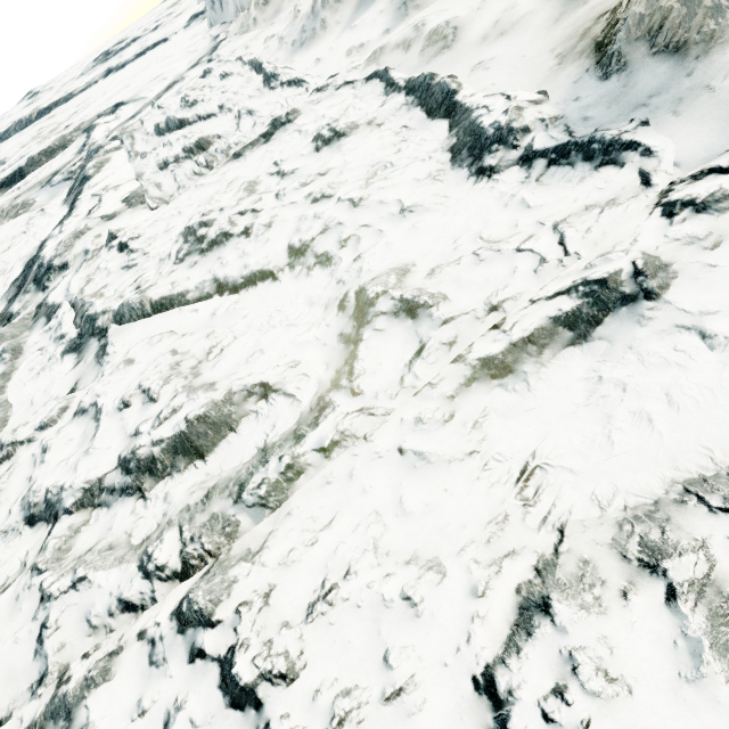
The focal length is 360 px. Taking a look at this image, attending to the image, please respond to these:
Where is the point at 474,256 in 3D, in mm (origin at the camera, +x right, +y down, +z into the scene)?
(980, -960, 3250)

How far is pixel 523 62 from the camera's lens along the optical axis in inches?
181

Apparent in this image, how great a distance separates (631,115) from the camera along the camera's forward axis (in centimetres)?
351

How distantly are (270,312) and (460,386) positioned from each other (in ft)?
7.82

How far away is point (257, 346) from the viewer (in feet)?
12.5

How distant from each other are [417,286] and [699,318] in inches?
78.2

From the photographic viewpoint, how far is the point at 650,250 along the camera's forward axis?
2.68 metres

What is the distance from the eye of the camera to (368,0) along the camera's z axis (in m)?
8.00

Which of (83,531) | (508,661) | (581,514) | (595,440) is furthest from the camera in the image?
(83,531)

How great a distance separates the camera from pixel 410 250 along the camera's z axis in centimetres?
374

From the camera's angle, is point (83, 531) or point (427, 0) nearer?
point (83, 531)

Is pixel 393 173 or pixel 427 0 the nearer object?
pixel 393 173

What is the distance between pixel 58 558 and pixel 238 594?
2044mm

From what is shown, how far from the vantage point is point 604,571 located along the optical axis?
73.9 inches

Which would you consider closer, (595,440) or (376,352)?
(595,440)

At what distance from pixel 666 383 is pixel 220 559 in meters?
3.29

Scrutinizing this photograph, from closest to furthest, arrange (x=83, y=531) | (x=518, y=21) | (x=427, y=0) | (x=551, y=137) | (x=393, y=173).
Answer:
(x=83, y=531) → (x=551, y=137) → (x=393, y=173) → (x=518, y=21) → (x=427, y=0)

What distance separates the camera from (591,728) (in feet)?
5.03

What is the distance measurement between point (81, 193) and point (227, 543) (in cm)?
1004

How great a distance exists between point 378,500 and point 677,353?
220 cm

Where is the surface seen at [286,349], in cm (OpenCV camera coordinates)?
(-78, -15, 365)

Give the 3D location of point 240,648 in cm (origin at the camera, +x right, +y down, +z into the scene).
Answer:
(-74, 170, 218)

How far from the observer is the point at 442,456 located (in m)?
2.52
